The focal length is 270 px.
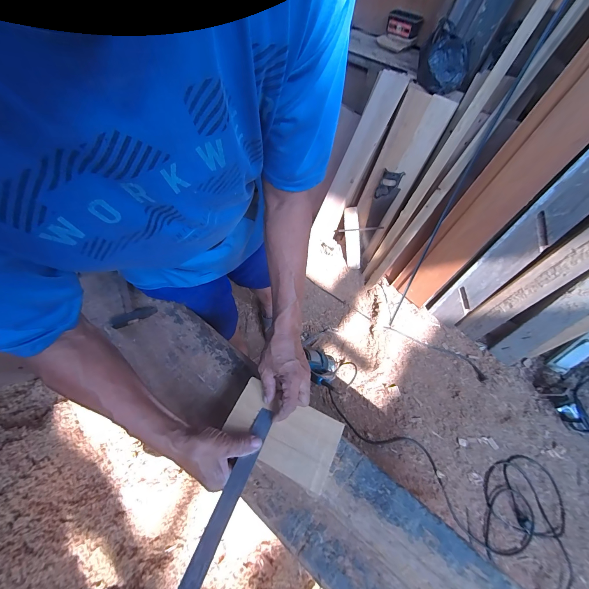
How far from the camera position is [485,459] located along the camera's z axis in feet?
3.539

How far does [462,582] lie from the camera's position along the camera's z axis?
0.387m

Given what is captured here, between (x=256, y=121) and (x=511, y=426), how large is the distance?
150.7 cm

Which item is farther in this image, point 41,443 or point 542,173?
point 542,173

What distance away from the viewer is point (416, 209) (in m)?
1.177

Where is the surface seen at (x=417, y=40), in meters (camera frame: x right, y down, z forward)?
(0.515, -1.061, 1.120)

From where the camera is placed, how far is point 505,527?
0.959 metres

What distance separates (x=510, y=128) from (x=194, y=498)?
4.499ft

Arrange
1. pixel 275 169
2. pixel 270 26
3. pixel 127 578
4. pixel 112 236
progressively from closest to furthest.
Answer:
pixel 270 26 < pixel 112 236 < pixel 275 169 < pixel 127 578

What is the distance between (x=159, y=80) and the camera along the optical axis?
0.190 metres

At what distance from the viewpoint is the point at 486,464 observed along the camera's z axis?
3.509ft

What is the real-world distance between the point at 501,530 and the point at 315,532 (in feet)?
3.295

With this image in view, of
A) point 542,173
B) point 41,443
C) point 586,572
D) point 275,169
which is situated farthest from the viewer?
point 586,572

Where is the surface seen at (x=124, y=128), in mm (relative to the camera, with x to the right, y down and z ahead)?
(-127, -124, 201)

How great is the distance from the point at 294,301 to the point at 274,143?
22.9cm

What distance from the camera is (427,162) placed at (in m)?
1.109

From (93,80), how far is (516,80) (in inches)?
47.06

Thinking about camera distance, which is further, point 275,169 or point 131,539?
point 131,539

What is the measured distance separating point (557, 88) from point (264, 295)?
106.9cm

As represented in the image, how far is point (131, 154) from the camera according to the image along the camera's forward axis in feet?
0.713

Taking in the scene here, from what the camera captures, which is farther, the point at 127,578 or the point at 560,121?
the point at 560,121

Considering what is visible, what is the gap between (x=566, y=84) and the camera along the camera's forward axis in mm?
693

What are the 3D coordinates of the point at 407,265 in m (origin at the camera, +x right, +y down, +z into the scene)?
(0.547, -0.140, 1.292)
